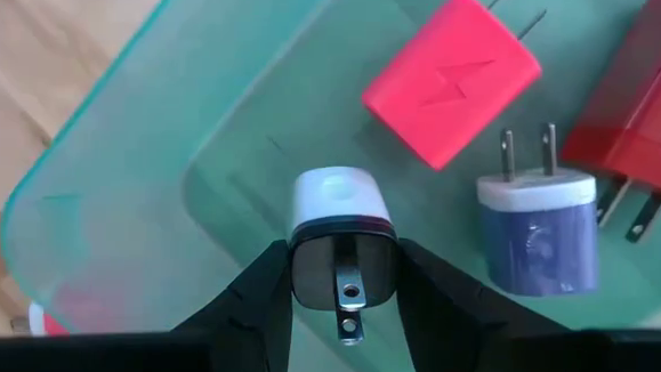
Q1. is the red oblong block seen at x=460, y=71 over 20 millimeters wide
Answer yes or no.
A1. Yes.

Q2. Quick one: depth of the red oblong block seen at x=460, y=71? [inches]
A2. About 3.7 inches.

